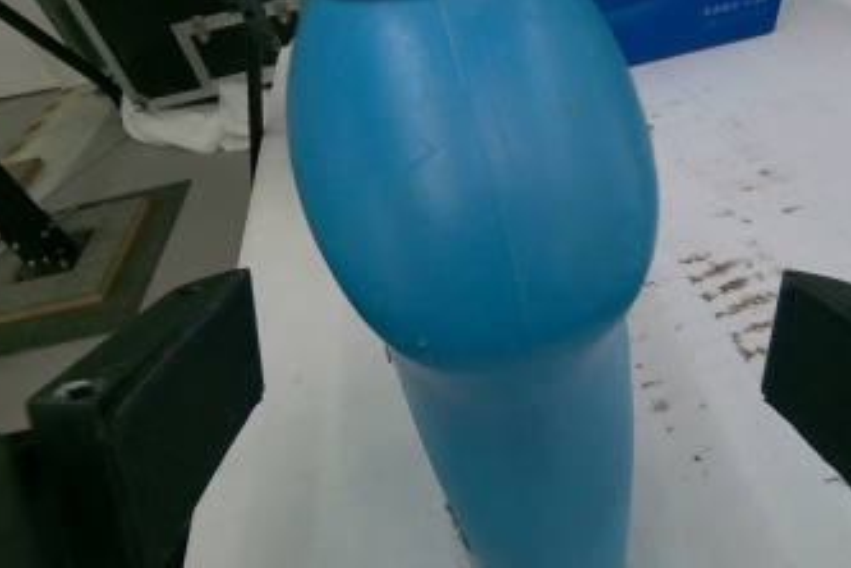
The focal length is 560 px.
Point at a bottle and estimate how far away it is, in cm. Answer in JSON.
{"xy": [489, 249], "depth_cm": 6.5}
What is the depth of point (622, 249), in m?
0.069
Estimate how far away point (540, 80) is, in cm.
6.5
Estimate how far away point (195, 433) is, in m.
0.072
